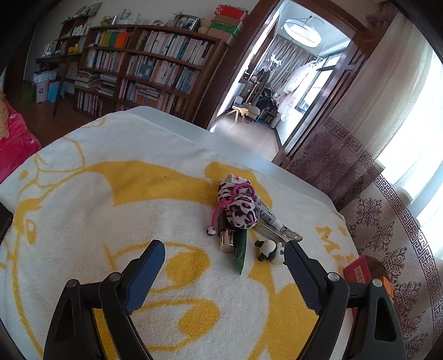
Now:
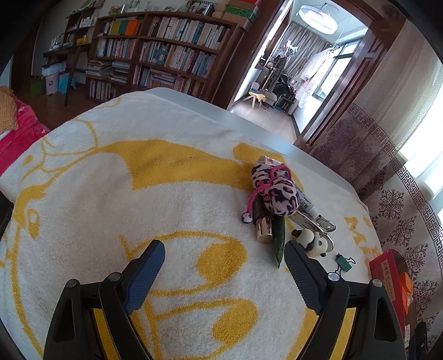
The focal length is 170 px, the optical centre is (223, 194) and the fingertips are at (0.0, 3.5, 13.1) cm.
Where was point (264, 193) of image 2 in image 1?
[227, 208]
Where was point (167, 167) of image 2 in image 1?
[143, 186]
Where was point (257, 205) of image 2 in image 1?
[221, 219]
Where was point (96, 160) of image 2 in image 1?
[83, 178]
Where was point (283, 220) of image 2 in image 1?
[246, 232]
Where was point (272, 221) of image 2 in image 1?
[234, 233]
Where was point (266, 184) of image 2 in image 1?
[228, 200]
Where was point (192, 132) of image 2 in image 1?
[168, 152]
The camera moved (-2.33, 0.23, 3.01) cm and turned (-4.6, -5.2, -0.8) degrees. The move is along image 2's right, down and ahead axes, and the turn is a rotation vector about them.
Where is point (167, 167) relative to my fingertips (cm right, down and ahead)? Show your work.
In image 1: (143, 186)
Lens distortion: small
Without the rotation = (143, 186) rotated by (4.6, 5.2, 0.8) degrees = (161, 172)
Shift in x = 161 - 167 = -6 px, too small to triangulate
Depth ≈ 20.4 cm
Right of the camera ≈ -7.2 cm
Down from the camera ≈ -3.4 cm
Offset = (right, down, depth) - fingertips = (-7.2, -3.4, 20.4) - (0.0, 3.5, 13.1) = (-7.2, -6.9, 7.3) cm
Between the fingers? no
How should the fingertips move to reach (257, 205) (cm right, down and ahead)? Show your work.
In image 1: (221, 219)
Lens distortion: small
Without the rotation = (221, 219) rotated by (4.6, 5.2, 0.8) degrees = (236, 205)
Shift in x = 236 - 257 = -21 px
Pixels from centre = 236 - 223 = 13 px
Depth = (focal length * move right - pixels from centre * move ahead) / shift = (170 * (-2.33) - 13 * 3.01) / (-21) = (-396.1 - 39.13) / (-21) = -435.23 / (-21) = 20.7 cm
Right of the camera = (x - centre x) * depth / focal length = (257 - 223) * 20.7 / 170 = 4.1 cm
Down from the camera = (y - centre y) * depth / focal length = (205 - 194) * 20.7 / 170 = 1.3 cm
Offset = (right, down, depth) - fingertips = (4.1, 1.3, 20.7) - (0.0, 3.5, 13.1) = (4.1, -2.2, 7.6) cm
Between the fingers? no
